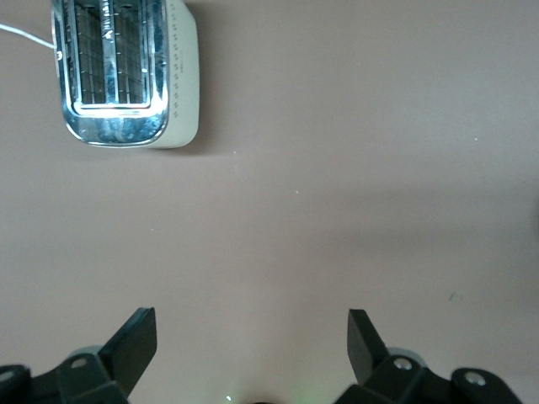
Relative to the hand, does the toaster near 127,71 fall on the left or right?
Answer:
The lateral correction needed for the toaster near 127,71 is to the left.
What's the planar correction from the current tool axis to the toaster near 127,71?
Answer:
In the tool frame, pointing the fingers straight at the toaster near 127,71 calls for a shift of 197 millimetres to the left and 227 millimetres up.
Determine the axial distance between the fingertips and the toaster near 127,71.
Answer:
Only counting the approach direction, the toaster near 127,71 is forward of the fingertip plane by 319 millimetres.
